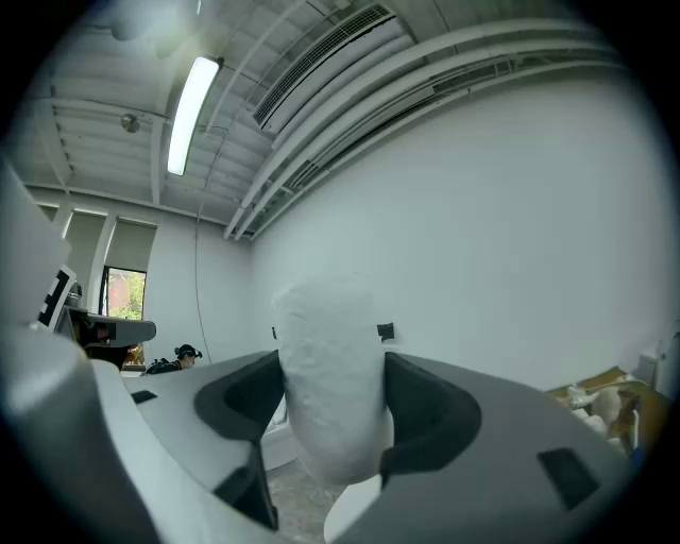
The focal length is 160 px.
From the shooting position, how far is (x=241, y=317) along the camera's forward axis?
2.213 m

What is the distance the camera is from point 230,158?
54.76 inches

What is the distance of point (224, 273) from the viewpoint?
2.183 meters

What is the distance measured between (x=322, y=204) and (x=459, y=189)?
116.4cm

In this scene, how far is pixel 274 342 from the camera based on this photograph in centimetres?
177.0

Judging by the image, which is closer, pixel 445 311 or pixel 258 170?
pixel 445 311

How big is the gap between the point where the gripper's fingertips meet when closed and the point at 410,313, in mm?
893

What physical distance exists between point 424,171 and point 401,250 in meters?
0.568

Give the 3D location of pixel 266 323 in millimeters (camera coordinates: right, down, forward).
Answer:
(-960, 660, 1947)

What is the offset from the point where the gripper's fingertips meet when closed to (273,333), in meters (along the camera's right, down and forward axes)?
(-0.792, 0.676, 1.698)

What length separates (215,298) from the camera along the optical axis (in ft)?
6.520

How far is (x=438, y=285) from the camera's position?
792 millimetres

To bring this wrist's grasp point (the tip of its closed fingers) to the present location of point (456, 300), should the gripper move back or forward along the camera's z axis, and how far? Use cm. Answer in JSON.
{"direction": "forward", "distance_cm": 61.4}

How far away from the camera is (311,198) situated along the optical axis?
162.1 centimetres

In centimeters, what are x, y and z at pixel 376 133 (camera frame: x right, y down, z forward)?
(33.4, -125.5, 114.8)

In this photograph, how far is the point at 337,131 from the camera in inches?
40.22

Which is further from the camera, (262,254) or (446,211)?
(262,254)

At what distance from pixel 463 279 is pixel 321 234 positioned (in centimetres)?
116.1

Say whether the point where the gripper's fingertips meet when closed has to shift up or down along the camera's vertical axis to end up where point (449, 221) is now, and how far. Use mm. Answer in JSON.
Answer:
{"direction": "up", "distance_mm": 345}

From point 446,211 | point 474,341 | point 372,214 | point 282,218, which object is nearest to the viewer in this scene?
point 474,341

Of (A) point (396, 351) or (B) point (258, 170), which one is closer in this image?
(A) point (396, 351)

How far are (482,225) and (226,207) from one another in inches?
118.52

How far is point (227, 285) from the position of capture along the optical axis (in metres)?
2.179

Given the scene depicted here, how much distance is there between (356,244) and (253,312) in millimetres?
1985

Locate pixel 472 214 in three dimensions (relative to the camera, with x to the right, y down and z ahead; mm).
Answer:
(722, -322, 696)

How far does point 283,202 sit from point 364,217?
142.8 centimetres

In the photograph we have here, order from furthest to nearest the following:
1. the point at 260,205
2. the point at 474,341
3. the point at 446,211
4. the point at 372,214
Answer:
the point at 260,205 → the point at 372,214 → the point at 446,211 → the point at 474,341
